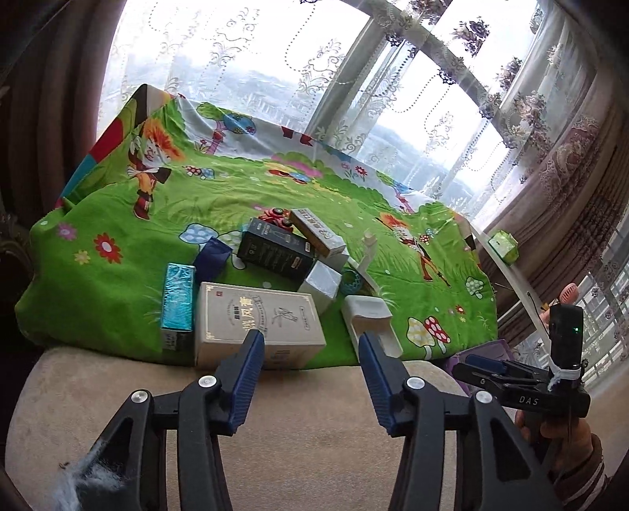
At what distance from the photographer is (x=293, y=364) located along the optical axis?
0.20m

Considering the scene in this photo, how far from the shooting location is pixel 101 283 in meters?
0.15

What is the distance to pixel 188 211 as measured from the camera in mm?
292

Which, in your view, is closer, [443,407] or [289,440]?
[443,407]

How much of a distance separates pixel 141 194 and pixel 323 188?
413mm

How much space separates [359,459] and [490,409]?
3.95 inches

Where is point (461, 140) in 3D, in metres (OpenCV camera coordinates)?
(0.566, -0.492, 0.675)

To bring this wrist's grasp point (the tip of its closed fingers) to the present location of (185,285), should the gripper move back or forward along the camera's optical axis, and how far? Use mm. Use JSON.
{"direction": "forward", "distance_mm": 53}

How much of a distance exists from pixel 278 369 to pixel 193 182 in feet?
1.05

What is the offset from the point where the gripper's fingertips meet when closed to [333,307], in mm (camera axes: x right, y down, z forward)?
(28, 8, 161)

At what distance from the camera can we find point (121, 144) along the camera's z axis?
0.750 feet

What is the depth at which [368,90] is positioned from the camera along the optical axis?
56.5 centimetres

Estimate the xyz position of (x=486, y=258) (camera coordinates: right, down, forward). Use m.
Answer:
(0.938, -0.070, 1.037)

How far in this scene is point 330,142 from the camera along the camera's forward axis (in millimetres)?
682

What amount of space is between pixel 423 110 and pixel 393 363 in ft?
2.69

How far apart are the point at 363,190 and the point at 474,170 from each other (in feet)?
1.81

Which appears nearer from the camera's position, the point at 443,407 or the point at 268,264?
the point at 443,407

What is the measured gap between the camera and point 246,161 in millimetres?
495

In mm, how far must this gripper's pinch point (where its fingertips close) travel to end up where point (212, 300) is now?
79

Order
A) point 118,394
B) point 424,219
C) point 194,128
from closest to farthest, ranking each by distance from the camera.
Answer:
point 118,394, point 194,128, point 424,219

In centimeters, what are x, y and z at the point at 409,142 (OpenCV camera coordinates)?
(34.0, -44.6, 69.7)

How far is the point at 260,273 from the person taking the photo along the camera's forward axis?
0.27 metres

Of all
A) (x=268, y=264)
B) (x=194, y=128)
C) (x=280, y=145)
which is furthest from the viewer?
(x=280, y=145)

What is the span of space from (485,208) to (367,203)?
2.417 feet

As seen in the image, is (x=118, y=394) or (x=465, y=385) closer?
(x=118, y=394)

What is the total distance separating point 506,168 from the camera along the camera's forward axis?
662mm

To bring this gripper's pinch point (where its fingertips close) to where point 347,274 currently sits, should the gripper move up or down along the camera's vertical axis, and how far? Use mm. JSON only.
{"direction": "up", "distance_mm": 31}
